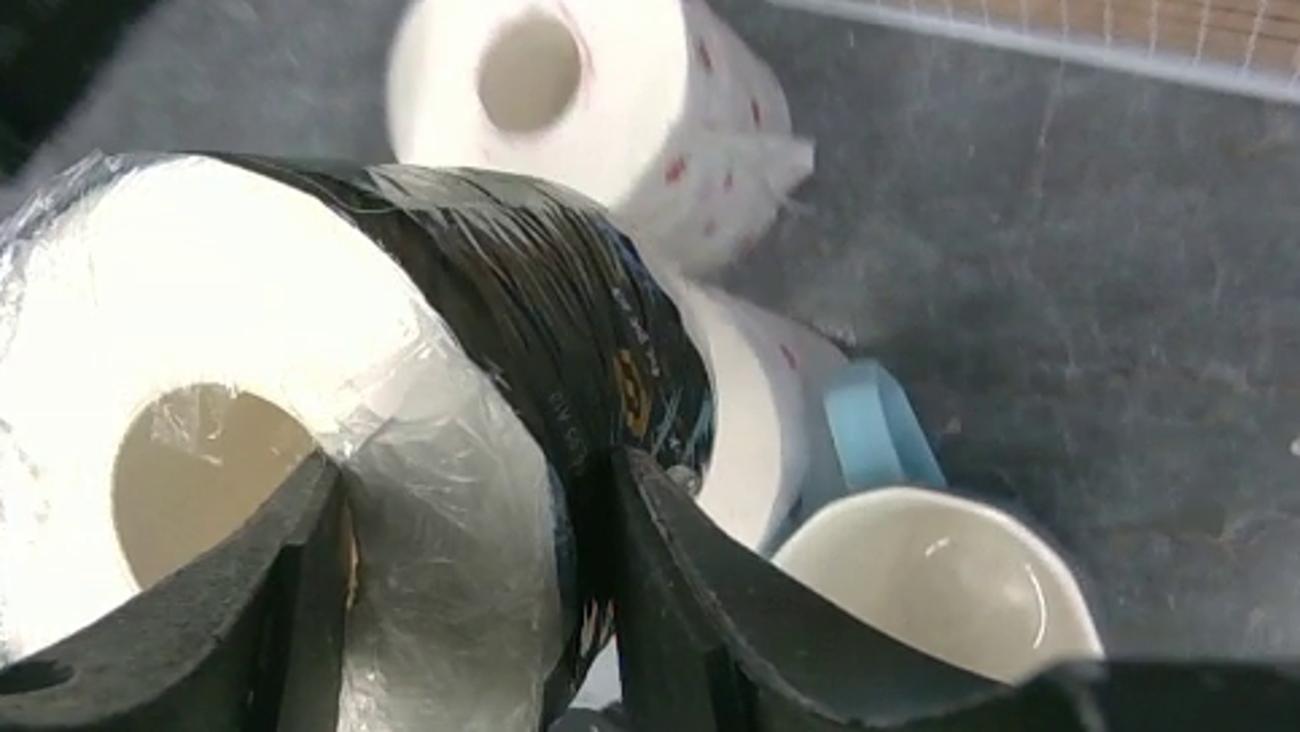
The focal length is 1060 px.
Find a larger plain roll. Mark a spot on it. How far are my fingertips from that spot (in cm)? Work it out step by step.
Where the fingertips would meet: at (481, 475), depth ≈ 14.9 cm
Larger plain roll: at (558, 57), depth ≈ 32.8 cm
Ahead = object depth - fingertip depth = 32.8 - 14.9 = 17.9 cm
Right of the fingertips ≈ 2.2 cm
Down from the fingertips ≈ -10.5 cm
Total distance = √(ahead² + right² + down²) = √(17.9² + 2.2² + (-10.5)²) = 20.9 cm
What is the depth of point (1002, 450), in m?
0.352
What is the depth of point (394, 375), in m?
0.128
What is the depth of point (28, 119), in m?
0.277
